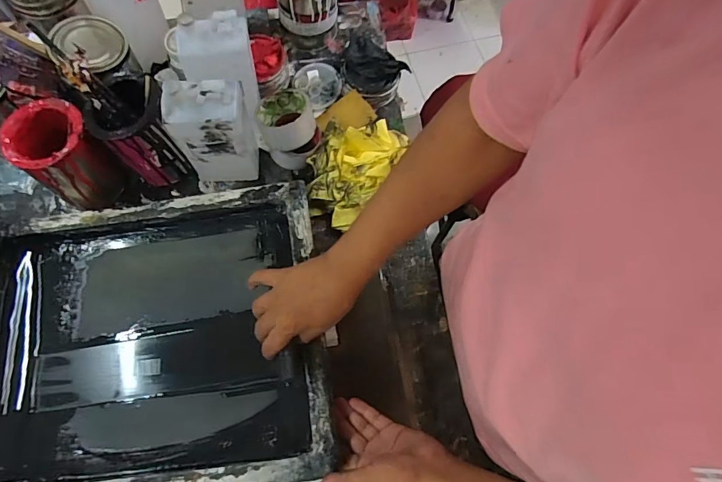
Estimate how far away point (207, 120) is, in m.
0.544
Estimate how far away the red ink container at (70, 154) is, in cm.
63.8
